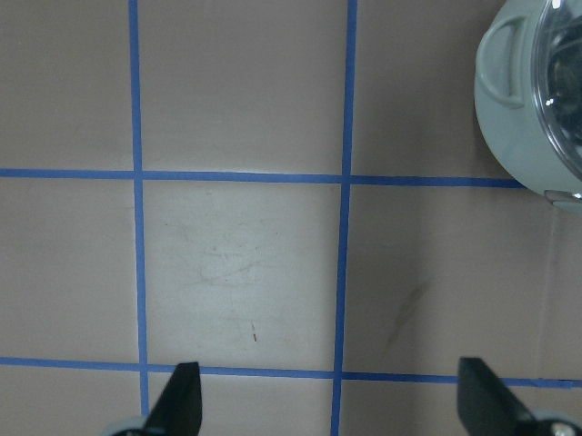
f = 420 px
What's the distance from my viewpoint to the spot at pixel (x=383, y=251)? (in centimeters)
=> 48 cm.
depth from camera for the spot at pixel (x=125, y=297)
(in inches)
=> 20 in.
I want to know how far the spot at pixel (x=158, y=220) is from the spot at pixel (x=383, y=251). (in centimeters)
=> 26 cm.
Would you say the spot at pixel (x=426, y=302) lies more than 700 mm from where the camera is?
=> No.
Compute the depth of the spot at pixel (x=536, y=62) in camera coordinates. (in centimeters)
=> 32 cm.
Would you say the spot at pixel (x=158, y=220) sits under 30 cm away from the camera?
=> No.
